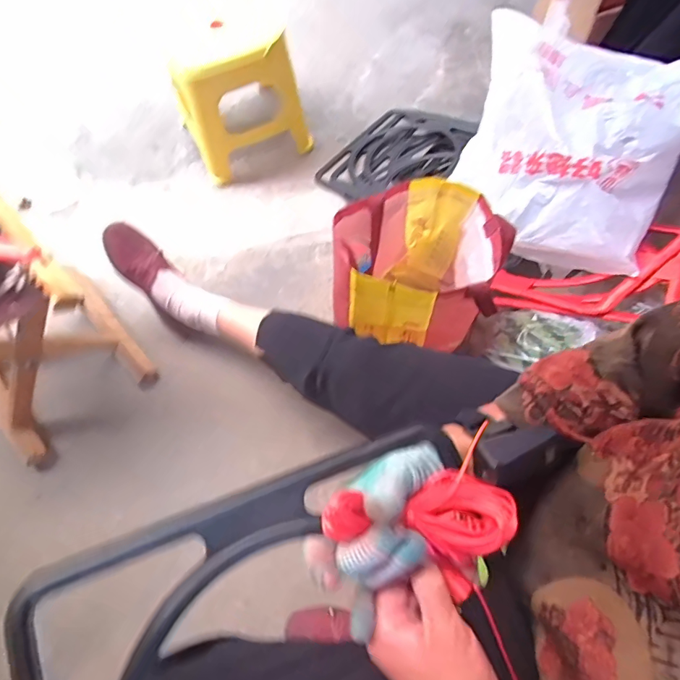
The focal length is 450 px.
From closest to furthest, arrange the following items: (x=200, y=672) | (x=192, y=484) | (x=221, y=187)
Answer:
(x=200, y=672) → (x=192, y=484) → (x=221, y=187)

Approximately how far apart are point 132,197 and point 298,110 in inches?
18.55

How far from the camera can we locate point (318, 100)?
120.7cm

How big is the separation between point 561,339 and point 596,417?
324 millimetres

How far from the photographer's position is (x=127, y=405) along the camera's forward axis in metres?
0.839

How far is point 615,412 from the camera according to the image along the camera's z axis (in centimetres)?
36.8

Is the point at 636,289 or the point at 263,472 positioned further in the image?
the point at 263,472

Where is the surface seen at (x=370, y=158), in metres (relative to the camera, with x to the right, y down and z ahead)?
(0.076, -0.447, 1.105)

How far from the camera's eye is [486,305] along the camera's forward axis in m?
0.632

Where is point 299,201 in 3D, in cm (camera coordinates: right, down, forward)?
(-9.7, -33.5, 108.7)

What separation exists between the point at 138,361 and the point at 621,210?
0.866m

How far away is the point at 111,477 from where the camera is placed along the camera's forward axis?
0.804m

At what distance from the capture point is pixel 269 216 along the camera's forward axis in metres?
1.123

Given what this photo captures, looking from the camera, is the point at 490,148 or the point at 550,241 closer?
the point at 550,241

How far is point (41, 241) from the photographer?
1.146 m

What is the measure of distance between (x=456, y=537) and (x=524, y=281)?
0.558 metres

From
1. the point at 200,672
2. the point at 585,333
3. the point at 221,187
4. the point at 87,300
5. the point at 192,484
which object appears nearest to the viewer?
the point at 200,672

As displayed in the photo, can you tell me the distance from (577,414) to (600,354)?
0.192ft

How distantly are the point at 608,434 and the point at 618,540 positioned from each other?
0.090m

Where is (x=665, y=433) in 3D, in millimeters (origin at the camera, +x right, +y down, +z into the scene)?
(204, 59, 282)

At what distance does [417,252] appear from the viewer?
2.774 ft

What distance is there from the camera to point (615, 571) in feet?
0.901

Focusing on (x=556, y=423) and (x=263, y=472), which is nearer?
(x=556, y=423)
